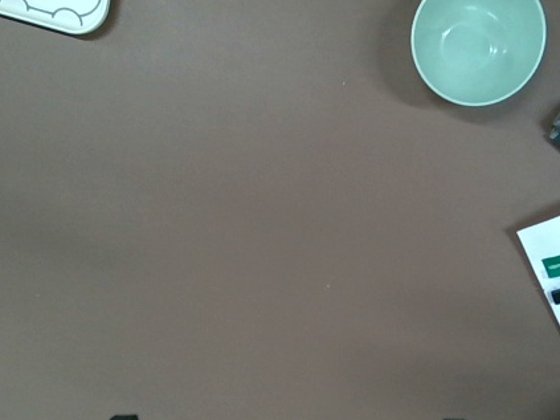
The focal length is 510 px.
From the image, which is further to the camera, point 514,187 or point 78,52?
point 78,52

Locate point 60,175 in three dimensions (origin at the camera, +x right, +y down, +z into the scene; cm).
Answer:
(-23.6, -3.6, 57.9)

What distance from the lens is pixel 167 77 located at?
1.807ft

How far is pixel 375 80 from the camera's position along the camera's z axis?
1.713ft

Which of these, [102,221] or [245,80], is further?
[102,221]

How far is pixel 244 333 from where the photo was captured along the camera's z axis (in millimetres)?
576

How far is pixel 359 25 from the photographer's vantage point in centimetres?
51.8

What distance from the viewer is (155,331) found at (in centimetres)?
58.9

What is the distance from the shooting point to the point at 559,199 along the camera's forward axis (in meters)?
0.511

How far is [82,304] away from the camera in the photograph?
1.956 ft

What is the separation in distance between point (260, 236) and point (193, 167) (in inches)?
3.97

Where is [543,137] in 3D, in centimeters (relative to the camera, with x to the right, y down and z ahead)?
(26.9, -7.5, 50.5)

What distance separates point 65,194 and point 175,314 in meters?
0.177

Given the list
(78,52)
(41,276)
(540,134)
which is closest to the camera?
(540,134)

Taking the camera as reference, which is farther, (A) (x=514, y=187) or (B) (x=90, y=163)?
(B) (x=90, y=163)

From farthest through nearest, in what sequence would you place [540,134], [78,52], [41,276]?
[41,276]
[78,52]
[540,134]

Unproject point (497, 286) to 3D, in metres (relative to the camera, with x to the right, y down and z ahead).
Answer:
(0.235, 0.083, 0.531)

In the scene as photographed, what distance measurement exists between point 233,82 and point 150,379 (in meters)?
0.347

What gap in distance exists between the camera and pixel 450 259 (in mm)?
534

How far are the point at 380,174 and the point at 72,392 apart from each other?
0.439 metres

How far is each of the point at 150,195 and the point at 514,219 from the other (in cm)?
38.9

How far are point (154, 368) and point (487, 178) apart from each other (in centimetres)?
42.8

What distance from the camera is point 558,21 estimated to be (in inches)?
19.32
